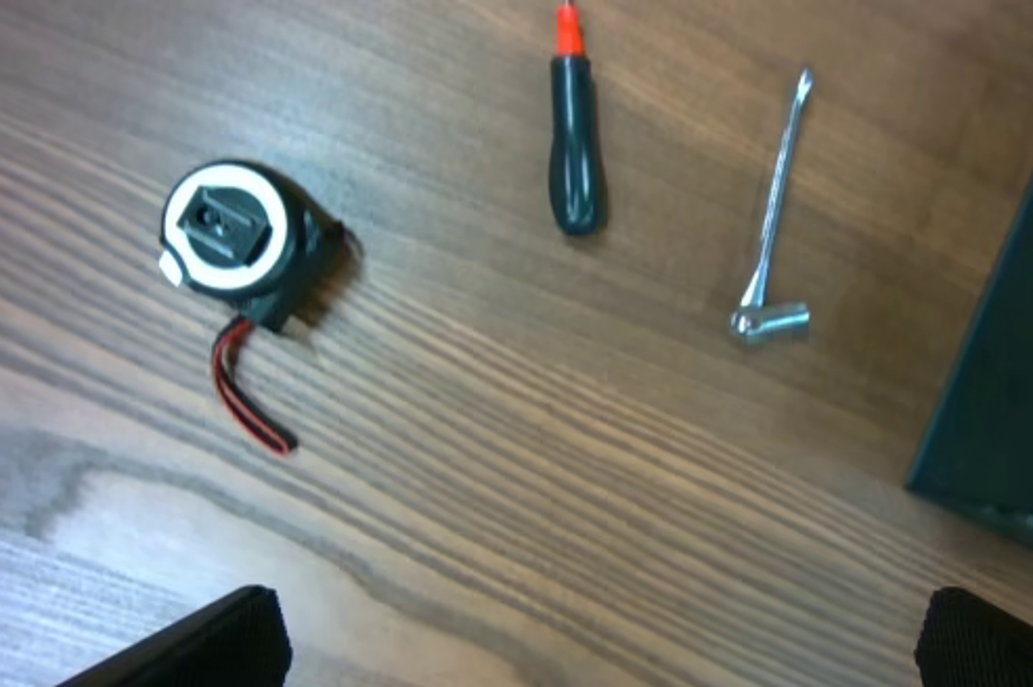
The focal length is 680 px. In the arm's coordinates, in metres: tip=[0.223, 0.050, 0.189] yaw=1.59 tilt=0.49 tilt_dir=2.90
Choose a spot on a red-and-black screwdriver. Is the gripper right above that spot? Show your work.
Red-and-black screwdriver: pixel (577, 168)
Where the gripper would land: (541, 462)
Gap right in the image ~ 0.013 m
Gap up in the image ~ 0.124 m
Image right, in the arm's axes = (cos(yaw), sin(yaw)) = (cos(1.59), sin(1.59)) = (-0.019, 1.000)
Image up, in the arm's axes = (-sin(yaw), cos(yaw)) = (-1.000, -0.019)
Move = gap right * image right + gap up * image up = 0.013 * (-0.019, 1.000) + 0.124 * (-1.000, -0.019) = (-0.124, 0.011) m
New position = tip + move = (0.223, 0.050) + (-0.124, 0.011) = (0.099, 0.061) m
Length of the move = sqrt((-0.124)**2 + 0.011**2) = 0.124 m
Lined up (within 0.02 m)? 0.124 >= 0.02, so no
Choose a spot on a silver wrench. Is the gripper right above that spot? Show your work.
Silver wrench: pixel (759, 321)
Where the gripper would land: (541, 462)
Gap right in the image ~ 0.095 m
Gap up in the image ~ 0.062 m
Image right, in the arm's axes = (cos(yaw), sin(yaw)) = (cos(1.59), sin(1.59)) = (-0.019, 1.000)
Image up, in the arm's axes = (-sin(yaw), cos(yaw)) = (-1.000, -0.019)
Move = gap right * image right + gap up * image up = 0.095 * (-0.019, 1.000) + 0.062 * (-1.000, -0.019) = (-0.064, 0.094) m
New position = tip + move = (0.223, 0.050) + (-0.064, 0.094) = (0.159, 0.144) m
Length of the move = sqrt((-0.064)**2 + 0.094**2) = 0.114 m
Lined up (within 0.02 m)? 0.114 >= 0.02, so no
